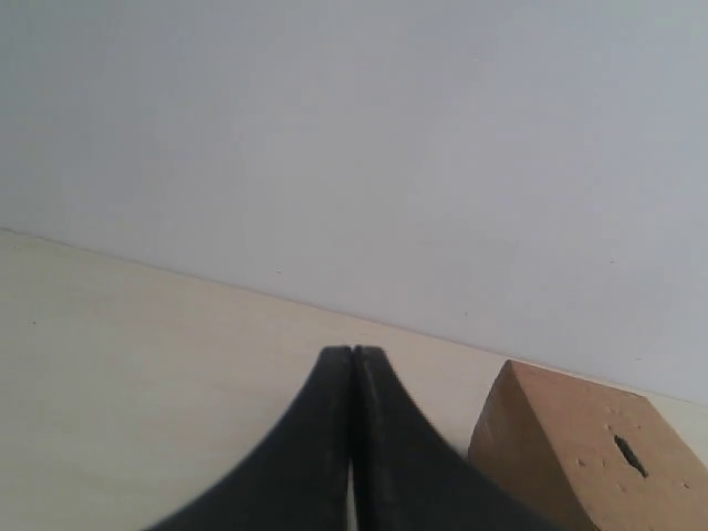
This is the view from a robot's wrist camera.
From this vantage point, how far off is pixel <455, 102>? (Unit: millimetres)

622 millimetres

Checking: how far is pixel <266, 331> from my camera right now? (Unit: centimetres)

61.9 centimetres

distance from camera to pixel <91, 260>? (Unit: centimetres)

66.6 centimetres

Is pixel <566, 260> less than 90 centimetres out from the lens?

Yes

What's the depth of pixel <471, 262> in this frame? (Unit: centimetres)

69.2 centimetres

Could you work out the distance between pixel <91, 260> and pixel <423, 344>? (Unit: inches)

16.7 inches

